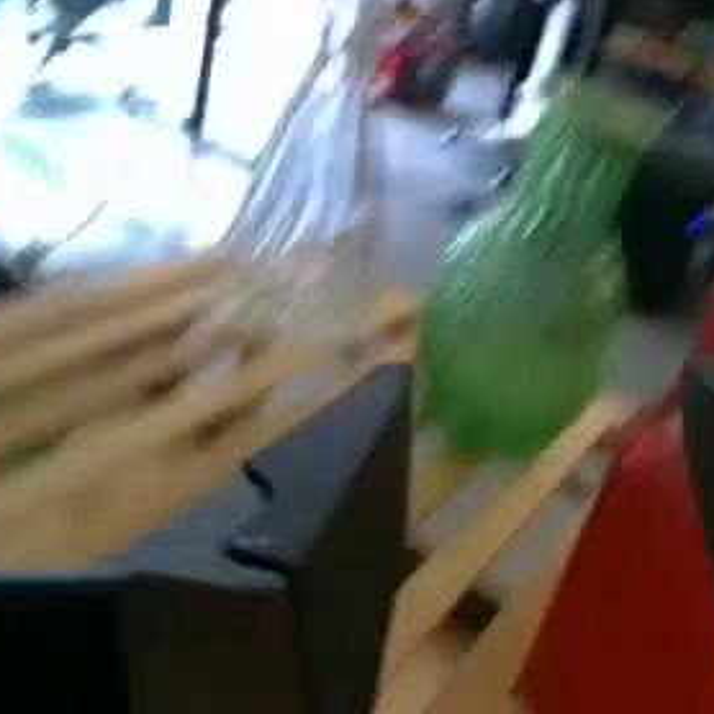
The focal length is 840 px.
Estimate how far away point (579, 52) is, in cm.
379.4
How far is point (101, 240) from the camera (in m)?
2.373
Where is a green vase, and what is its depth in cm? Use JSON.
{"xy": [522, 312], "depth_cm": 27.6}
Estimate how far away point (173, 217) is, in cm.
264.2
